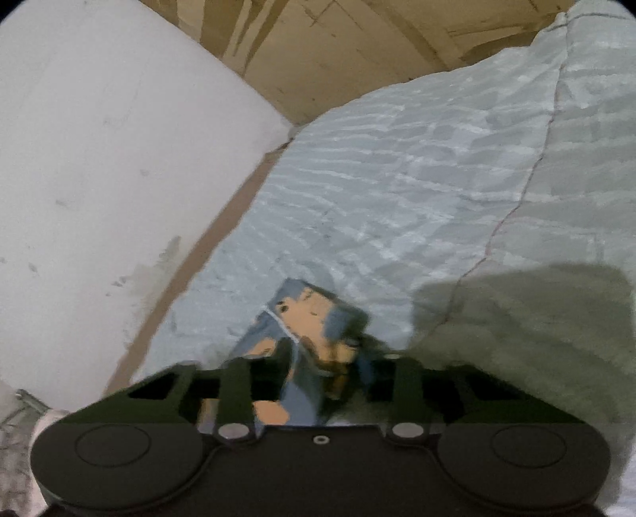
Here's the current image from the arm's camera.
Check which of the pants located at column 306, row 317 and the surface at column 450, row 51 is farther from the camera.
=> the surface at column 450, row 51
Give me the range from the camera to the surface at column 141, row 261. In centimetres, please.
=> 121.0cm
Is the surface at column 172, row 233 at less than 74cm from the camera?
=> no
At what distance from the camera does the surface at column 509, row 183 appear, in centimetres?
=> 13.1cm
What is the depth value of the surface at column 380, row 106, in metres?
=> 0.341m
